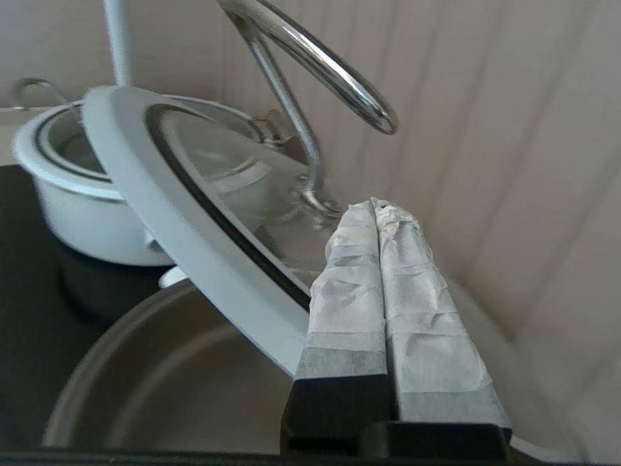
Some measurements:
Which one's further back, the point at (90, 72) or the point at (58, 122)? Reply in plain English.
The point at (90, 72) sits farther back.
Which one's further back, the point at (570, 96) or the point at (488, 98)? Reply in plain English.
The point at (488, 98) sits farther back.
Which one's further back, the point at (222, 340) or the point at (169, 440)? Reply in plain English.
The point at (222, 340) sits farther back.
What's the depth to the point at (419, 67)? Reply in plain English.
Around 16.5 in.
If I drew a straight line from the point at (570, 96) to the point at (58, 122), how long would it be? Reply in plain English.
Around 24.4 in, point to point.
